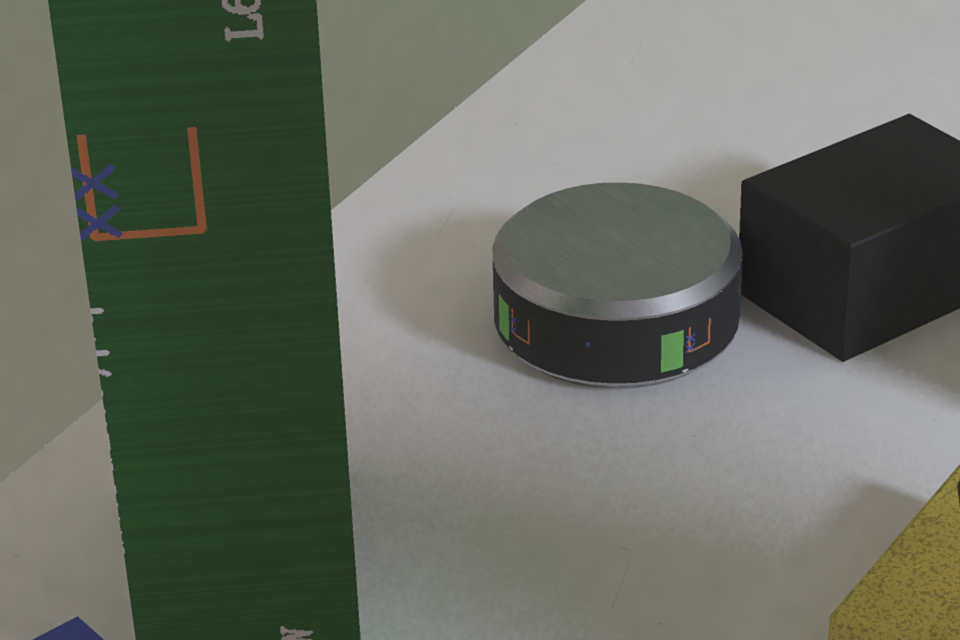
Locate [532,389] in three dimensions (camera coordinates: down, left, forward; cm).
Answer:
(2.3, -1.8, 80.2)

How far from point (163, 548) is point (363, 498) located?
0.728 ft

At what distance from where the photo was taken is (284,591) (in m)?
0.546

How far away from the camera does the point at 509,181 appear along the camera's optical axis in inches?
36.14

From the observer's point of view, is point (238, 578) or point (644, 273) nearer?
point (238, 578)

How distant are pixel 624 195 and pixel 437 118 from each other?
203.6cm

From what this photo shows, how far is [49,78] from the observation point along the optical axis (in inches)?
117.07

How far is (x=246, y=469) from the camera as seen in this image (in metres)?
0.526

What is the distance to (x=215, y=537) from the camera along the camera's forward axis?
53.5cm

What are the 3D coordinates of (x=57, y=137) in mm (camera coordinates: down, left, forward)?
(-217, 502, 2847)

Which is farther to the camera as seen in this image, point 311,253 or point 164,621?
point 164,621

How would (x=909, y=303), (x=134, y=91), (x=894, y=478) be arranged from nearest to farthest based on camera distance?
(x=134, y=91)
(x=894, y=478)
(x=909, y=303)

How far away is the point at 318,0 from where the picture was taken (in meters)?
3.139

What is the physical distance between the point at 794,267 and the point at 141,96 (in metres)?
0.383

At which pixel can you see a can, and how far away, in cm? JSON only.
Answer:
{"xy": [617, 285], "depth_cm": 79.0}

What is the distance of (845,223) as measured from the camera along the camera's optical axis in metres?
0.796

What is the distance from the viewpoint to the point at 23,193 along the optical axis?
273.8 cm
